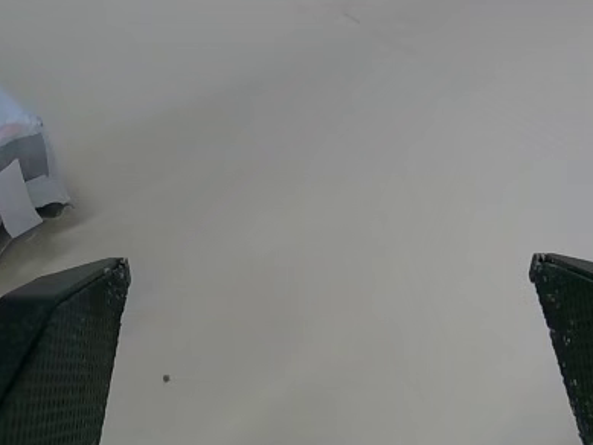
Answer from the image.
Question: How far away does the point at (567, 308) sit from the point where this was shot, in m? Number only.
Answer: 0.092

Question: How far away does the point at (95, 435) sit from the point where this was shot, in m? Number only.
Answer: 0.083

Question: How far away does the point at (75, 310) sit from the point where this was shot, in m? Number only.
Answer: 0.076

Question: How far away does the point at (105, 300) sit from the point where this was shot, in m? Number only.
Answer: 0.089

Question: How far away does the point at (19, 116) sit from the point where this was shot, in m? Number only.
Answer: 0.191

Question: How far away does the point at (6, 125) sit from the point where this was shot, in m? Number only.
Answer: 0.188

